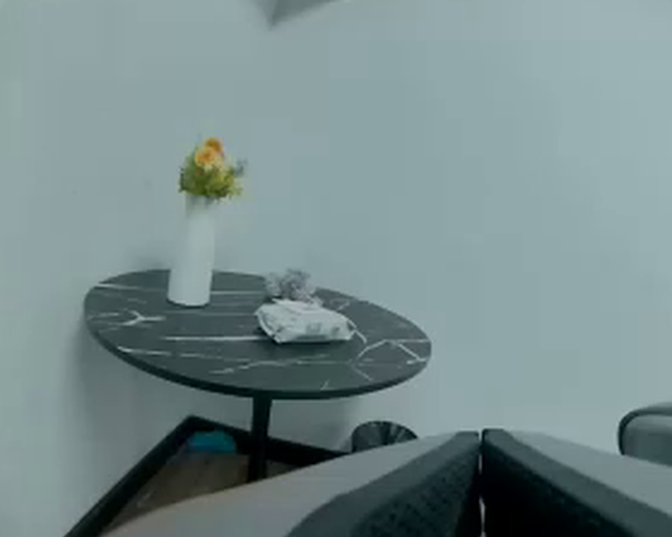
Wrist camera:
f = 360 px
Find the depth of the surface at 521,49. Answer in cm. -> 110.7 cm.
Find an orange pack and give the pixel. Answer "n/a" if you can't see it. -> n/a
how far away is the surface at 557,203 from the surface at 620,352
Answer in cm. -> 69.0 cm.
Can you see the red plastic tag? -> No.
